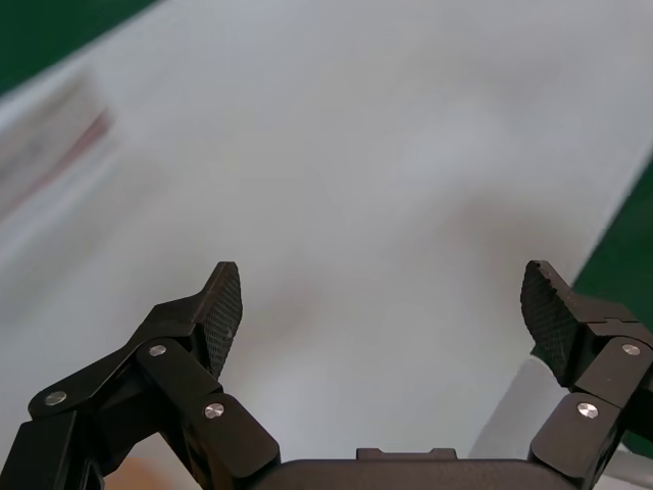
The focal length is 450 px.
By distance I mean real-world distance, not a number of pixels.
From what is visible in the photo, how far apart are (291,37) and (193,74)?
4.54 inches

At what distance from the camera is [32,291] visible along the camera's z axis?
0.388m

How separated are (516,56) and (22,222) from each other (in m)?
0.584

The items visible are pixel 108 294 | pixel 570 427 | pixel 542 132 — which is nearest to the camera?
pixel 570 427

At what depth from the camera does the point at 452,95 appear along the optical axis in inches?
20.88

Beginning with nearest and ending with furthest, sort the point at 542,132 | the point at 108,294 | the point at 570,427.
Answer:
the point at 570,427
the point at 108,294
the point at 542,132

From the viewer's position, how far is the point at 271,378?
431mm

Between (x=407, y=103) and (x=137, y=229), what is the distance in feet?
1.056

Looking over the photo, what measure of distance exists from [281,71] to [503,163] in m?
0.285

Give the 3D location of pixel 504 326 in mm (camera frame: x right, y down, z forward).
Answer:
(209, 95, 509)

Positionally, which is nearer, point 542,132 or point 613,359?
point 613,359

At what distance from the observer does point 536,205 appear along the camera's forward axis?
54.2 cm

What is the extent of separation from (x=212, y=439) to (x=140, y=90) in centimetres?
43.1

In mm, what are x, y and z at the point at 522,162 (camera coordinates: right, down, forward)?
(246, -103, 545)

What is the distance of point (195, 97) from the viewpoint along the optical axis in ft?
1.480

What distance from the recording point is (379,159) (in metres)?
0.493

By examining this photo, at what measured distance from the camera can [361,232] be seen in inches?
18.75

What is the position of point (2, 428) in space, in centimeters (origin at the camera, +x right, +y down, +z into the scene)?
(-26.3, 14.9, 36.8)

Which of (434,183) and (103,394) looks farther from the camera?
(434,183)

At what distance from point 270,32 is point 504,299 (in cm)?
40.0

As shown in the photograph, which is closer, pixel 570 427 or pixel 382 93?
pixel 570 427

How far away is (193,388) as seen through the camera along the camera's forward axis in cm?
9.4

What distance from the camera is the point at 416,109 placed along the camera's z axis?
1.688 ft
